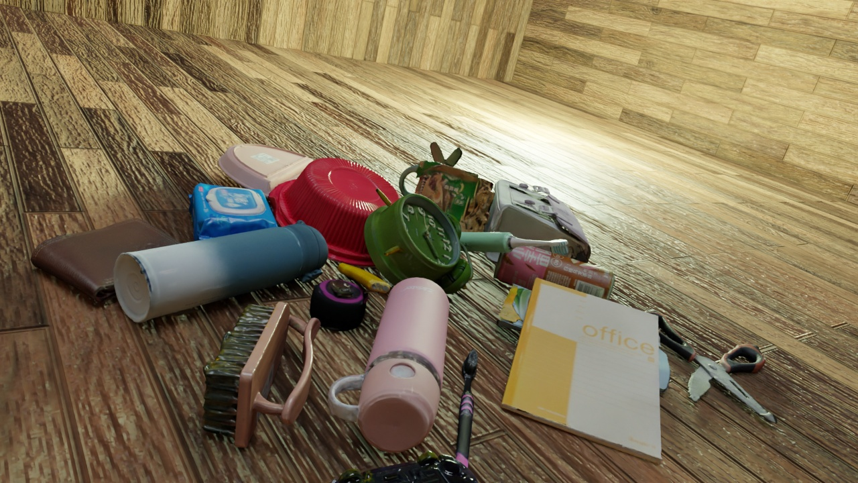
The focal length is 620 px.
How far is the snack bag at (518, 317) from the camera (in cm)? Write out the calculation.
Edge pixels: (503, 303), (670, 370)
True size parallel to the image plane ≈ 20.3 cm
Size in the image = √((670 - 503)² + (370 - 303)²) = 180 px
Distance = focal length × true size / size in the image = 620 × 20.3 / 180 = 69.9 cm
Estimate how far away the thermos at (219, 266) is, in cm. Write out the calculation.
Edge pixels: (114, 290), (327, 252)
True size parallel to the image plane ≈ 22.1 cm
Size in the image = √((327 - 114)² + (290 - 252)²) = 216 px
Distance = focal length × true size / size in the image = 620 × 22.1 / 216 = 63.4 cm
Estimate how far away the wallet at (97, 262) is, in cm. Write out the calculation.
Edge pixels: (31, 260), (177, 241)
True size parallel to the image plane ≈ 14.9 cm
Size in the image = √((177 - 31)² + (260 - 241)²) = 147 px
Distance = focal length × true size / size in the image = 620 × 14.9 / 147 = 62.8 cm
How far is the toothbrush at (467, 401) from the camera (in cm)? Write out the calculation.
Edge pixels: (471, 350), (461, 463)
True size parallel to the image plane ≈ 9.7 cm
Size in the image = √((471 - 461)² + (463 - 350)²) = 113 px
Distance = focal length × true size / size in the image = 620 × 9.7 / 113 = 53.2 cm
